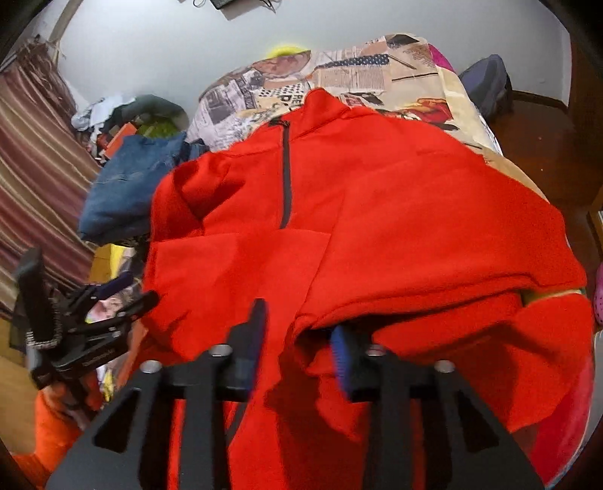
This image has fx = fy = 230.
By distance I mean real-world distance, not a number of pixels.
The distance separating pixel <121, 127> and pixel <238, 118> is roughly one hundred twenty-three centimetres.
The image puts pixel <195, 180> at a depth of thirty-one centimetres.
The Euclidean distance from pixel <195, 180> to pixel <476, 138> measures forty-eight centimetres.
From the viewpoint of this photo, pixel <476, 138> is twenty-eight centimetres away.
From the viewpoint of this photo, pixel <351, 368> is seven centimetres away.
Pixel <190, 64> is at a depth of one hundred centimetres.
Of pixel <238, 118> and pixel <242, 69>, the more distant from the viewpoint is pixel <242, 69>.
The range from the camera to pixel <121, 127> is one hundred three centimetres.
